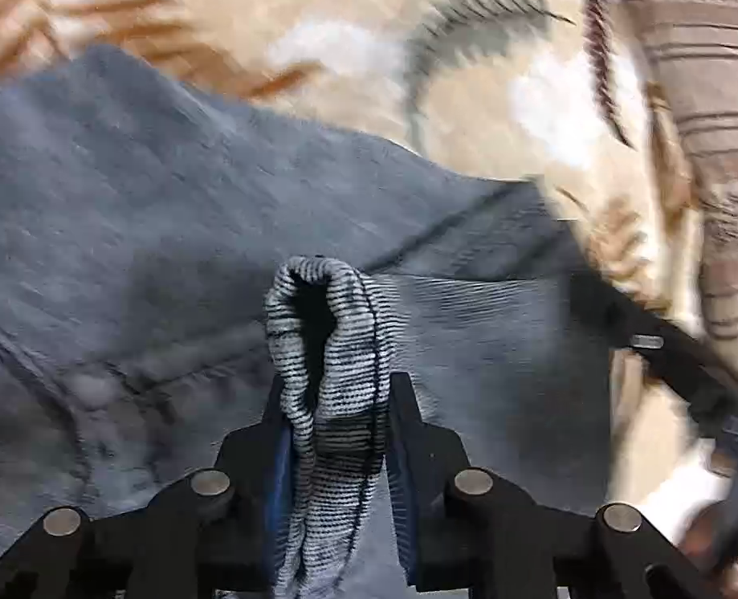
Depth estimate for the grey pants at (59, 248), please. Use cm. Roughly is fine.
12

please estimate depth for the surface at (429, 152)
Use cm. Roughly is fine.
23

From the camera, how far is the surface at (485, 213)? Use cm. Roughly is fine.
19

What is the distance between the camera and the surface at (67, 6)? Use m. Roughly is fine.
0.14

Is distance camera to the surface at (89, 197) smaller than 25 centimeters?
yes

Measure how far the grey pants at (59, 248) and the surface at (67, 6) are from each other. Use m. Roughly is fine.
0.11

